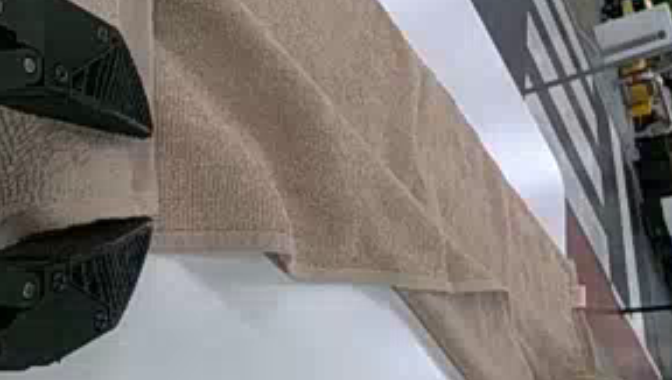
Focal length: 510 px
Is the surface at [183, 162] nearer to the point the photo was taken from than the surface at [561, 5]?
Yes.
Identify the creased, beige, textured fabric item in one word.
Towel
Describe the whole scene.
A rumpled tan cloth with folds and hemmed edges lies across a smooth white surface. Two dark, ridged fingers reach in from one side, with some of the cloth visible between them. Beyond the surface there are grey and white stripes and some blurry equipment with a touch of yellow.
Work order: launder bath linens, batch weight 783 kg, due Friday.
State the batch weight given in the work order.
783 kg
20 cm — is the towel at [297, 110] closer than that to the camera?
No.
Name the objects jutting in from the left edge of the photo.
They are the two black jaws of a gripper.
